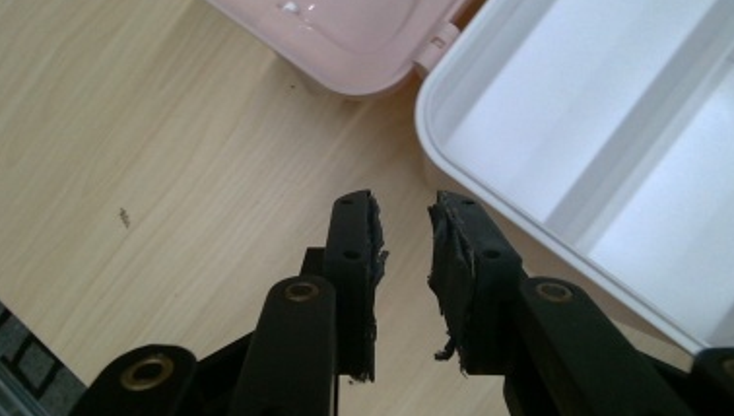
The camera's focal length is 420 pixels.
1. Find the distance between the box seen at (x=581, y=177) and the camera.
Around 171 mm.
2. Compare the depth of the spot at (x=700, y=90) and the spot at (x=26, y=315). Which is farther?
the spot at (x=26, y=315)
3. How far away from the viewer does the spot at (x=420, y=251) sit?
283 mm from the camera.
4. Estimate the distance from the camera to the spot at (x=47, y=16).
Close to 338 mm.
